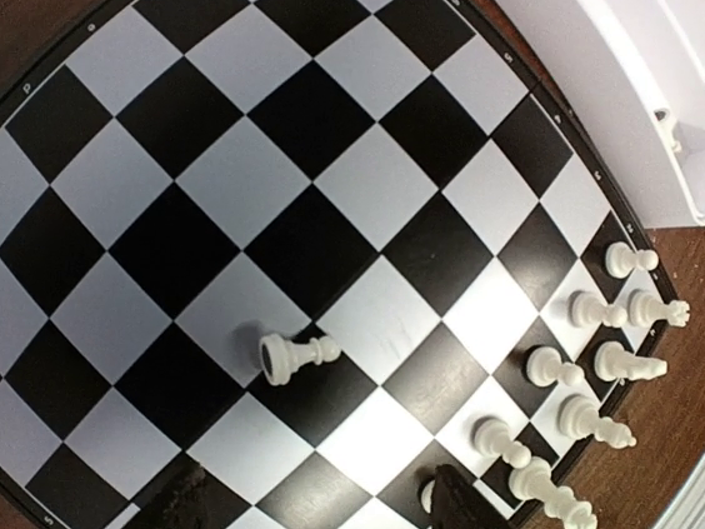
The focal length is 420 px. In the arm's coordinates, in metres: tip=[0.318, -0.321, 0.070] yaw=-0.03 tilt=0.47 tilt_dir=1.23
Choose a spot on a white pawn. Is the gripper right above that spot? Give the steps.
White pawn: pixel (284, 357)
Spot straight below the gripper: (300, 428)
Offset right in the image ~ -0.006 m
Offset up in the image ~ 0.027 m
Image right, in the arm's axes = (cos(yaw), sin(yaw)) = (cos(-0.03), sin(-0.03)) = (1.000, -0.030)
Image up, in the arm's axes = (-sin(yaw), cos(yaw)) = (0.030, 1.000)
Move = offset right * image right + offset up * image up = -0.006 * (1.000, -0.030) + 0.027 * (0.030, 1.000) = (-0.005, 0.027) m
Goal = tip + move = (0.318, -0.321) + (-0.005, 0.027) = (0.313, -0.294) m
Length of the move = sqrt((-0.005)**2 + 0.027**2) = 0.027 m
Lined up (within 0.02 m)? 0.027 >= 0.02, so no
